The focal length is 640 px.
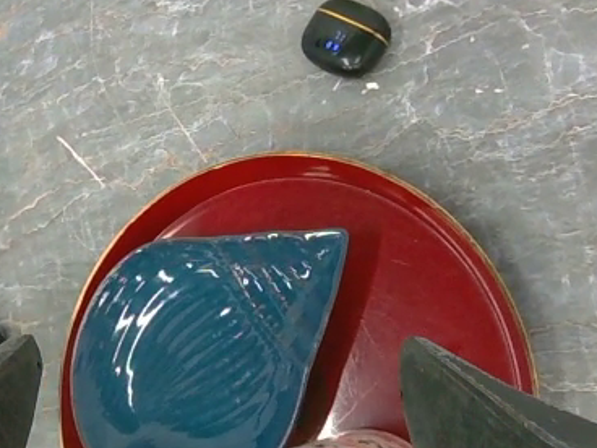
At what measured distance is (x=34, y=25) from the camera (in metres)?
0.53

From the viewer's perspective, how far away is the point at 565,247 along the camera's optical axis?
35.5 cm

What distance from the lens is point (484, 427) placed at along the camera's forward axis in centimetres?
10.2

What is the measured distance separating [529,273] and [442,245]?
1.89 inches

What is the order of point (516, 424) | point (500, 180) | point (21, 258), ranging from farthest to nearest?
point (21, 258), point (500, 180), point (516, 424)

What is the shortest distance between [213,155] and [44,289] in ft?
0.56

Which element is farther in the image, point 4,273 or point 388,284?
point 4,273

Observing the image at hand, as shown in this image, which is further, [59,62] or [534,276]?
[59,62]

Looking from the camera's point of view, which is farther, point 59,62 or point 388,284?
point 59,62

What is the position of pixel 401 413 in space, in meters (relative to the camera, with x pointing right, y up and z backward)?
(0.058, -0.107, -0.361)

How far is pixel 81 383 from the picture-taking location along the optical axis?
1.309ft

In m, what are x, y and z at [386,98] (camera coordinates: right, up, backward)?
(0.054, 0.078, -0.408)

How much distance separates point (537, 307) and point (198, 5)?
31.4 cm

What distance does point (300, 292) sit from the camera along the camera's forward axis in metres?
0.37

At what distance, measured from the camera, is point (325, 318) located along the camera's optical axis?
0.35m

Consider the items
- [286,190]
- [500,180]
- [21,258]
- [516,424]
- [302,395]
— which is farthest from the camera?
[21,258]

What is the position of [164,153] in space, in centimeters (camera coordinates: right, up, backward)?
(-9.8, 5.1, -45.9)

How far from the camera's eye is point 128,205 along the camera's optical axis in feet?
1.51

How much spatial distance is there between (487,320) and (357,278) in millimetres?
77

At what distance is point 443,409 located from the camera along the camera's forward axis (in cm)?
12.0

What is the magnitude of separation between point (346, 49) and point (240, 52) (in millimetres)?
88

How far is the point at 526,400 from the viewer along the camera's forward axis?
0.10 m

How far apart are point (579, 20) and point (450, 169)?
106 mm
